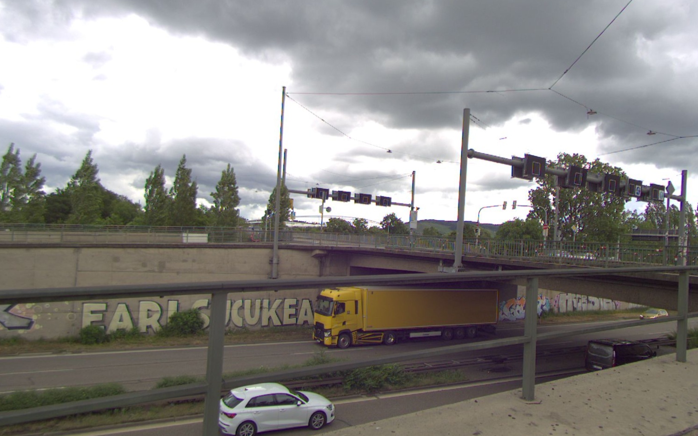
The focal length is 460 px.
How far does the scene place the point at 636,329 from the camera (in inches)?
1721

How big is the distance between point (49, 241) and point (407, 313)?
78.9 feet

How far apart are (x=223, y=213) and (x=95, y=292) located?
1598 centimetres

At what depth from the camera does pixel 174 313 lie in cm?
3147

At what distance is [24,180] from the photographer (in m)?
42.0

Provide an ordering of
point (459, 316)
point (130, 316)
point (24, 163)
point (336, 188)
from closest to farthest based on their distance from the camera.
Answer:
point (130, 316) < point (459, 316) < point (24, 163) < point (336, 188)

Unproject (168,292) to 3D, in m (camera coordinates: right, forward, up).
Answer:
(-12.47, 31.58, -4.96)

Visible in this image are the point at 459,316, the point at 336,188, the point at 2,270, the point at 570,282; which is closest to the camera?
the point at 570,282

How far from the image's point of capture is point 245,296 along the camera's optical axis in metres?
34.3

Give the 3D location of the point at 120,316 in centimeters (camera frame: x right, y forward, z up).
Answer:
(-1502, 3006, -623)

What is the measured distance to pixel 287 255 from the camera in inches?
1418

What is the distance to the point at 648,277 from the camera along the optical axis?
57.9ft

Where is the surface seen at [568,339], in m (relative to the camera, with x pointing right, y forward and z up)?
(17.99, 36.94, -9.53)

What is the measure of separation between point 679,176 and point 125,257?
142 ft

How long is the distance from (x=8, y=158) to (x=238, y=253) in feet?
65.6

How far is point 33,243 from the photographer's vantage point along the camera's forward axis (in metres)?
27.9

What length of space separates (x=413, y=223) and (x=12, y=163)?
45299mm

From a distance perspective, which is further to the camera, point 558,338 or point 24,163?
point 24,163

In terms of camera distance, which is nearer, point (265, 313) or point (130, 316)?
point (130, 316)

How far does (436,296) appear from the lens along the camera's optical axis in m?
35.5

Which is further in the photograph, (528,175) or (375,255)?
(375,255)

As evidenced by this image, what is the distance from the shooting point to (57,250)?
2855 centimetres

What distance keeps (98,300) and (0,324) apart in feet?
16.7
